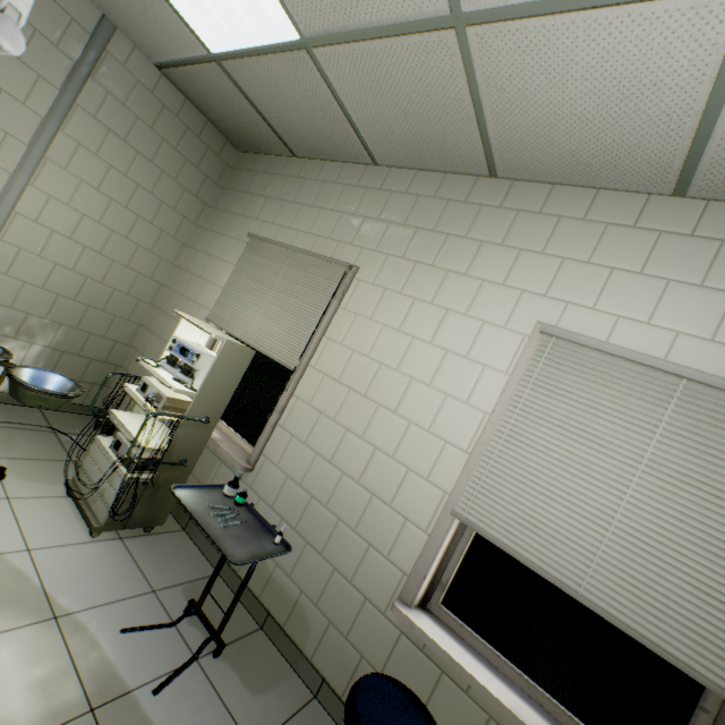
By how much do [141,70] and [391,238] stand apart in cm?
271

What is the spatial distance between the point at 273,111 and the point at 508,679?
403 centimetres

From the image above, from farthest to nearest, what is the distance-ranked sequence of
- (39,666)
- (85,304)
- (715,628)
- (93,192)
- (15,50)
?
(85,304) → (93,192) → (39,666) → (715,628) → (15,50)

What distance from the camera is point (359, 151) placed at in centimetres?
288

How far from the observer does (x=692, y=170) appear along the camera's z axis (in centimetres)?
172

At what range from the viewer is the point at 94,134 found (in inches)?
121

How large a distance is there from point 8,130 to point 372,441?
3.52 meters

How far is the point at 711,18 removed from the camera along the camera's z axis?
3.92 ft

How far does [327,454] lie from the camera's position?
2447 mm

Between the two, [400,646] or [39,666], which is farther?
[400,646]

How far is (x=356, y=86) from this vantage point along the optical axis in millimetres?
2250

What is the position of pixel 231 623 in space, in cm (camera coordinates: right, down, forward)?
(-80, 160, 222)

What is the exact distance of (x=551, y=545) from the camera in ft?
5.58

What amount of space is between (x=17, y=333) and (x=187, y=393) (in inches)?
81.4

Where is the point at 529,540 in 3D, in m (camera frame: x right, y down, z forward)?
(0.81, 0.86, 1.75)

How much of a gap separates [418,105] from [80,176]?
291cm

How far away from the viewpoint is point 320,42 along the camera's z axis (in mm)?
2084

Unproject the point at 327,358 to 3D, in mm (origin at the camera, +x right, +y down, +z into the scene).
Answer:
(-255, -29, 2672)

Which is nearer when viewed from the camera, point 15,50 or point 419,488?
point 15,50

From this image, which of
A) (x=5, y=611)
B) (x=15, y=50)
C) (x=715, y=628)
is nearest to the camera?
(x=15, y=50)

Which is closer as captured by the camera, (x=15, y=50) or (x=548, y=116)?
(x=15, y=50)

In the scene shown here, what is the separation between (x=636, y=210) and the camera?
1971 millimetres

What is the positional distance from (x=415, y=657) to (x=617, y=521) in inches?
47.9
